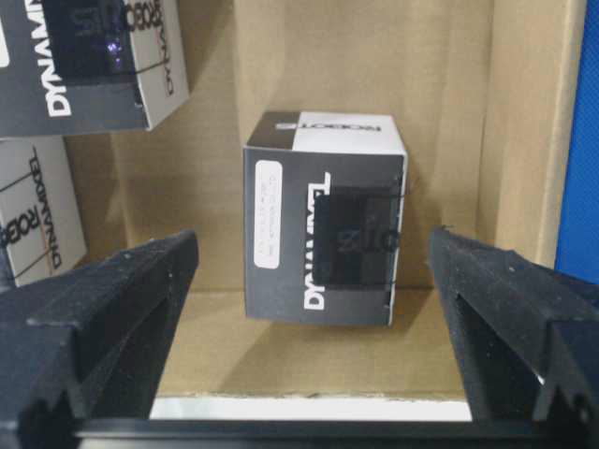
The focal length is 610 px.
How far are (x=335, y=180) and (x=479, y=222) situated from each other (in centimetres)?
8.3

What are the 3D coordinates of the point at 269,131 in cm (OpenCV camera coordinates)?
(-0.8, -3.2, 19.3)

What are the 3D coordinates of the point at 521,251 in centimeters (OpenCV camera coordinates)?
(6.7, 0.5, 17.9)

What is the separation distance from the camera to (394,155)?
0.565 feet

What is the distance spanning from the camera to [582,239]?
239mm

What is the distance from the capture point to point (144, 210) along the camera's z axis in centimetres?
24.1

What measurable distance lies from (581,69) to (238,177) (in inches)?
5.10

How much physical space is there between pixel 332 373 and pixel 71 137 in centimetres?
13.2

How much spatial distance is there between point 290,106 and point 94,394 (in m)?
0.136

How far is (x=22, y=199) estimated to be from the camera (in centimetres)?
20.1

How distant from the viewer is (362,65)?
0.709ft

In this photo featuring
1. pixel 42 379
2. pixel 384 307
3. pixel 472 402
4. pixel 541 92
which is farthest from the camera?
pixel 384 307

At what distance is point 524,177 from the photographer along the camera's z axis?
0.175 metres

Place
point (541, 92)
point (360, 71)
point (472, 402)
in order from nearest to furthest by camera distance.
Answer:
point (472, 402) → point (541, 92) → point (360, 71)

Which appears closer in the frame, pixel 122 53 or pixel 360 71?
pixel 122 53

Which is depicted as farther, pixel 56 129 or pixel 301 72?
pixel 301 72

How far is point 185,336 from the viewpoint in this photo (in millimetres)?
225

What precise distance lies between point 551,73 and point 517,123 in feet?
0.097

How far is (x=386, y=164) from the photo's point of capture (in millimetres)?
173

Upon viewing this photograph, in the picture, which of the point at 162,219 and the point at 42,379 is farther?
the point at 162,219

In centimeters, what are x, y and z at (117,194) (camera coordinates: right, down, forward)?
(-7.0, -1.5, 24.0)

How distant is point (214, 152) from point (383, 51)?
0.072 m

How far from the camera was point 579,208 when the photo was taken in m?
0.234
